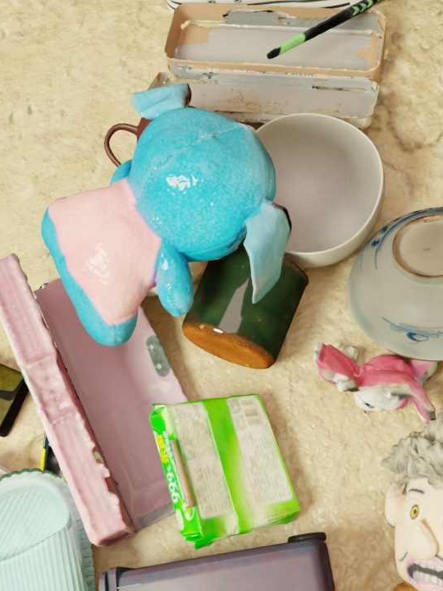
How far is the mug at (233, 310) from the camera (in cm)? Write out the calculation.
Opposite edges: (285, 257), (241, 366)
True span across the view: about 9.6 cm
Span in the image = sqrt((285 - 241)^2 + (366 - 257)^2) = 118 px
Focal length: about 750 px
Distance from the camera = focal length * true span / span in the image = 750 * 9.6 / 118 = 61.0 cm
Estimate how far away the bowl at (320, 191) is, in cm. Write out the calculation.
Opposite edges: (319, 114), (319, 267)
True span across the view: about 13.3 cm
Span in the image = 267 - 114 = 153 px
Distance from the camera = focal length * true span / span in the image = 750 * 13.3 / 153 = 65.2 cm
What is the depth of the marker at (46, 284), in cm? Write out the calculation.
Opposite edges: (38, 286), (157, 292)
True span across the view: about 10.7 cm
Span in the image = sqrt((157 - 38)^2 + (292 - 286)^2) = 119 px
Distance from the camera = focal length * true span / span in the image = 750 * 10.7 / 119 = 67.4 cm
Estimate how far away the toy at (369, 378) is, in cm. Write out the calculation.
Opposite edges: (314, 352), (436, 370)
True span across the view: about 9.8 cm
Span in the image = sqrt((436 - 314)^2 + (370 - 352)^2) = 123 px
Distance from the camera = focal length * true span / span in the image = 750 * 9.8 / 123 = 59.8 cm
